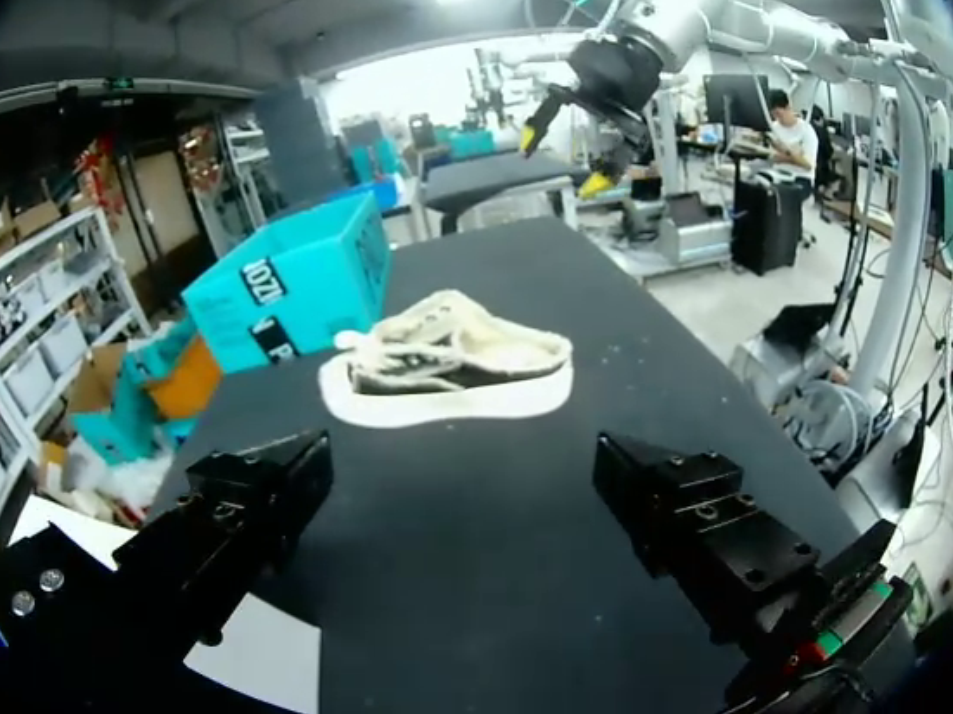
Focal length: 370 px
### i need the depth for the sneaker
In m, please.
0.307 m

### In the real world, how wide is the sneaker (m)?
0.124 m

